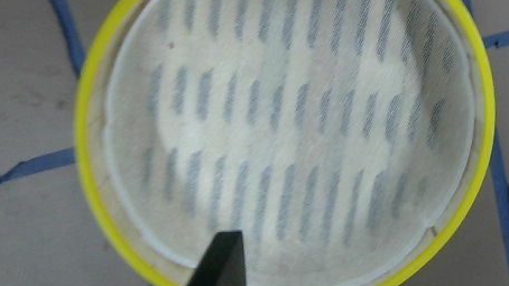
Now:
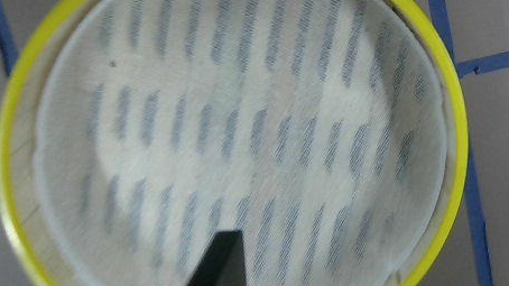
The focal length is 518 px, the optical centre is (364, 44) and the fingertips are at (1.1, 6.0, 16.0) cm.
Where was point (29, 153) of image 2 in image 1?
[100, 127]
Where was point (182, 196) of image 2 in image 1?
[235, 165]
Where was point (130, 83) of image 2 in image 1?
[187, 63]
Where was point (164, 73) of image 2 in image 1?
[217, 53]
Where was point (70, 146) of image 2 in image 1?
[134, 121]
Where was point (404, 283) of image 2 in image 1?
[439, 236]
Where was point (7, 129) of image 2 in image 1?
[84, 104]
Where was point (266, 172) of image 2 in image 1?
[310, 140]
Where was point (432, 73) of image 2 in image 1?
[459, 45]
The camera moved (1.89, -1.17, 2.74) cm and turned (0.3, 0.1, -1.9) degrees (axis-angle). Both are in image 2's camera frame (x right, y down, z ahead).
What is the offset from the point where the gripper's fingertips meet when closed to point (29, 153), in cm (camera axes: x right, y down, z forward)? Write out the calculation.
In image 1: (100, 127)
Lens distortion: small
Corrected for the turn = (100, 127) rotated by (-0.3, -0.1, 1.9) degrees = (96, 121)
Parallax in x = 96 - 29 = 67 px
Pixels from centre = 96 - 364 = -268 px
Depth = (focal length × move right - pixels from centre × move ahead) / parallax = (518 × 1.89 - (-268) × 2.74) / 67 = (979.02 - (-734.32)) / 67 = 1713.34 / 67 = 25.6 cm
Right of the camera = (x - centre x) × depth / focal length = (29 - 364) × 25.6 / 518 = -16.6 cm
Down from the camera = (y - centre y) × depth / focal length = (153 - 44) × 25.6 / 518 = 5.4 cm
Offset = (right, down, depth) - fingertips = (-16.6, 5.4, 25.6) - (1.1, 6.0, 16.0) = (-17.7, -0.6, 9.6) cm
Between the fingers? no
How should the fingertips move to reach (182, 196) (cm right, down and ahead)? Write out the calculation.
In image 1: (235, 165)
Lens distortion: small
Corrected for the turn = (235, 165) rotated by (-0.3, -0.1, 1.9) degrees = (230, 164)
Parallax in x = 230 - 182 = 48 px
Pixels from centre = 230 - 364 = -134 px
Depth = (focal length × move right - pixels from centre × move ahead) / parallax = (518 × 1.89 - (-134) × 2.74) / 48 = (979.02 - (-367.16)) / 48 = 1346.18 / 48 = 28.0 cm
Right of the camera = (x - centre x) × depth / focal length = (182 - 364) × 28.0 / 518 = -9.8 cm
Down from the camera = (y - centre y) × depth / focal length = (196 - 44) × 28.0 / 518 = 8.2 cm
Offset = (right, down, depth) - fingertips = (-9.8, 8.2, 28.0) - (1.1, 6.0, 16.0) = (-10.9, 2.2, 12.0) cm
Between the fingers? no
